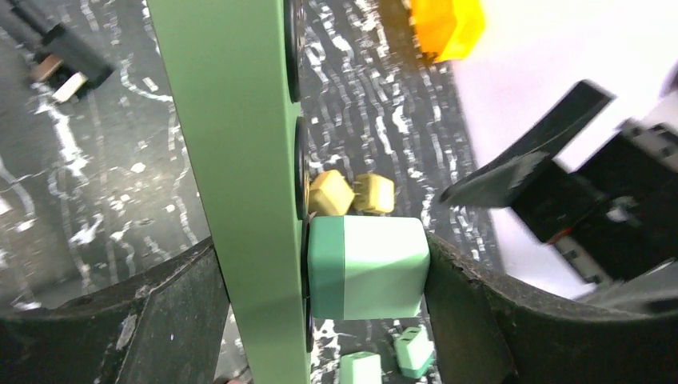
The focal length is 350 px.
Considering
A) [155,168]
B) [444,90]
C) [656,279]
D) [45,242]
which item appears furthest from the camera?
[444,90]

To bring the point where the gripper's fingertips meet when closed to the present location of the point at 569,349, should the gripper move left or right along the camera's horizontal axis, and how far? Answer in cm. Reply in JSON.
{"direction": "right", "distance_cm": 3.9}

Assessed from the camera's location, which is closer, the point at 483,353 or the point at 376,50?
the point at 483,353

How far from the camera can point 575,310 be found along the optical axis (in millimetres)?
64

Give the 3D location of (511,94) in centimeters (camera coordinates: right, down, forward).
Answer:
(34.0, -19.2, 65.4)

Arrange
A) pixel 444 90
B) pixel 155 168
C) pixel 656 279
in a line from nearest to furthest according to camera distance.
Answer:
pixel 656 279 < pixel 155 168 < pixel 444 90

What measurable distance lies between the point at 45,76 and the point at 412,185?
0.418 meters

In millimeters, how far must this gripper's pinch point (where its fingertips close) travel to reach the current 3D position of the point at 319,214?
192

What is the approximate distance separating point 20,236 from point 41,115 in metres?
0.073

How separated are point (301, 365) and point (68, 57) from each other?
23.4 centimetres

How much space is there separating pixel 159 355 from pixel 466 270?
8.1cm

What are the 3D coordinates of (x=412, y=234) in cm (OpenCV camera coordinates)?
(3.0, 1.5, 13.0)

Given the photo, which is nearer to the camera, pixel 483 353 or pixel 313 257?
pixel 483 353

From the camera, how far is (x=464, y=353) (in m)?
0.092

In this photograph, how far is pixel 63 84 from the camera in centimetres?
21.8

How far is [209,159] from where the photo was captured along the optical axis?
0.093 meters

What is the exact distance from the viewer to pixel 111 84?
0.781 feet

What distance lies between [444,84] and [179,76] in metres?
0.626

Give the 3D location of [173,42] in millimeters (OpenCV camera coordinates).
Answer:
(-35, -33, 75)

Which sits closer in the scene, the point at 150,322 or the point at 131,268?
the point at 150,322

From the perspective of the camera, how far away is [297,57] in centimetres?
8.7

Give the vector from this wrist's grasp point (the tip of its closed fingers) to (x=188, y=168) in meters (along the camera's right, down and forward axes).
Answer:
(-0.111, -0.039, 0.120)

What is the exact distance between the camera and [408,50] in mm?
549

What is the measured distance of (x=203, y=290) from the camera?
0.104 m

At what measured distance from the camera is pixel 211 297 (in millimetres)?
111

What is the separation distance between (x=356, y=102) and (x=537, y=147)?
254 mm

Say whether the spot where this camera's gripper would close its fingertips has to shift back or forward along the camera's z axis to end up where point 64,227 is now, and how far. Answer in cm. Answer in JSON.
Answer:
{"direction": "forward", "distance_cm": 6.0}
